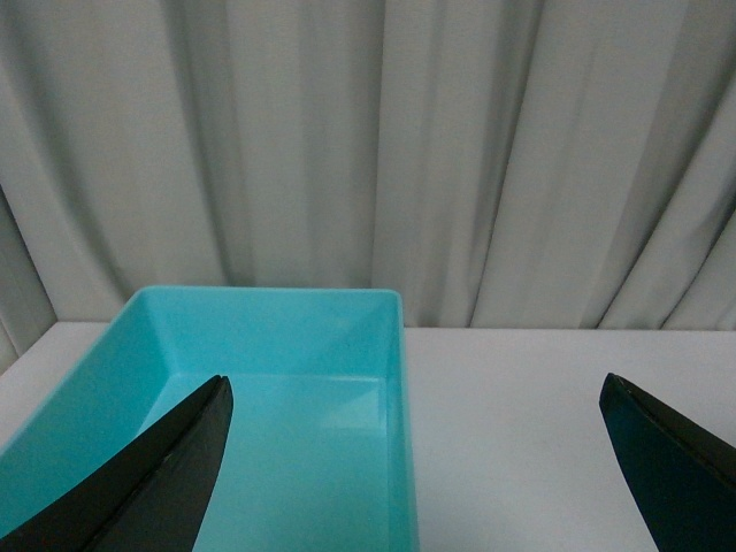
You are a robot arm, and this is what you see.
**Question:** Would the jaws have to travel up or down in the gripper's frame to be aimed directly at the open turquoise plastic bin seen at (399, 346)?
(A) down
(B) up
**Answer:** (A) down

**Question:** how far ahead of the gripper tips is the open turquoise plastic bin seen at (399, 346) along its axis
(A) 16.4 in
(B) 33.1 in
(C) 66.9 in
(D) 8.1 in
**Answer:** (D) 8.1 in

